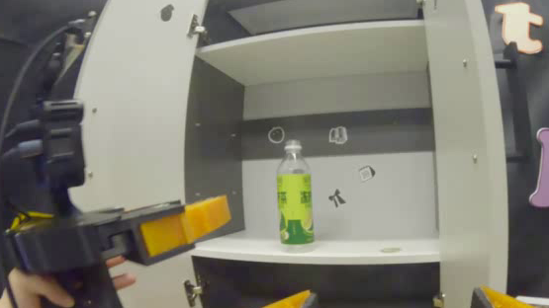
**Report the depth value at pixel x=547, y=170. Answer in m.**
about 0.711 meters

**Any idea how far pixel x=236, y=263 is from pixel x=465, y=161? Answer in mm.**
about 672 millimeters

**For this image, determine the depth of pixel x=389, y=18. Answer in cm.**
about 72.7 centimeters

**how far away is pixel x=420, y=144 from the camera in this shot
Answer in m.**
about 0.707 meters

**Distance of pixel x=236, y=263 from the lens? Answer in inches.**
about 30.7 inches

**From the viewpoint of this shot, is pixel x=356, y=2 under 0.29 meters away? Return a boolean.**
false

